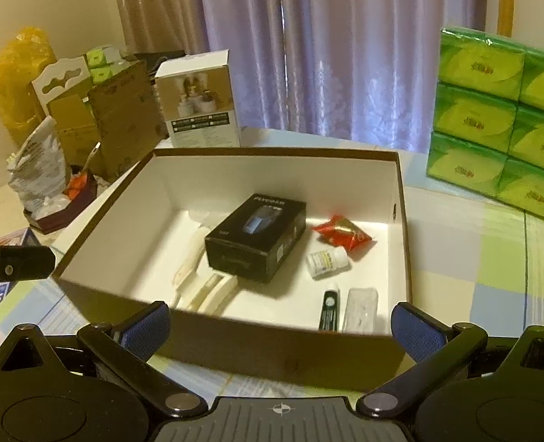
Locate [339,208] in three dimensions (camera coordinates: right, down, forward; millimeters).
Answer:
(93, -17, 456)

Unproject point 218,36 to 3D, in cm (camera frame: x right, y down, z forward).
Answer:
(-26.5, -89.0, 144.2)

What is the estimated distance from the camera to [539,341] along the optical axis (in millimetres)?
65

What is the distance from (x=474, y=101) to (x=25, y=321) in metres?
0.742

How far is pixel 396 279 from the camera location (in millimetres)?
322

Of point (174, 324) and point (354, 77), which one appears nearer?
point (174, 324)

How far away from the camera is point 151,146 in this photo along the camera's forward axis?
1439 mm

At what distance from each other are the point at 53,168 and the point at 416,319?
131.0 centimetres

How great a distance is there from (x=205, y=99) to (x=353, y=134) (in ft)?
3.712

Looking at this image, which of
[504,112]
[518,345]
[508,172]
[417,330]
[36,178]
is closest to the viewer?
[518,345]

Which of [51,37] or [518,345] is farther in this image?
[51,37]

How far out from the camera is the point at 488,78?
37.5 centimetres

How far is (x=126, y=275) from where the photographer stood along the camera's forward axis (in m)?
0.420

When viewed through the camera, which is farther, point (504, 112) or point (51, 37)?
point (51, 37)

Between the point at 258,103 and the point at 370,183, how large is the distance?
1317mm

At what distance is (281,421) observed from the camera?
0.172 feet

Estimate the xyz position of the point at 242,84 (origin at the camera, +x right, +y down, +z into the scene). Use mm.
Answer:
(-149, -677, 1580)

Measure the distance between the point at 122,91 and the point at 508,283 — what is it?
4.477 ft

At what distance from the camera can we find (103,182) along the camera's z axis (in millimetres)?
1188

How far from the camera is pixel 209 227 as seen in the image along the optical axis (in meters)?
0.480

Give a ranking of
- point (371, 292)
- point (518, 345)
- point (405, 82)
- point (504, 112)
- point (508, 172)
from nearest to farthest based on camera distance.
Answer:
point (518, 345), point (371, 292), point (504, 112), point (508, 172), point (405, 82)

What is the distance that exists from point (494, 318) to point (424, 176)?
0.286 meters

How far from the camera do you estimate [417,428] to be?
47 mm
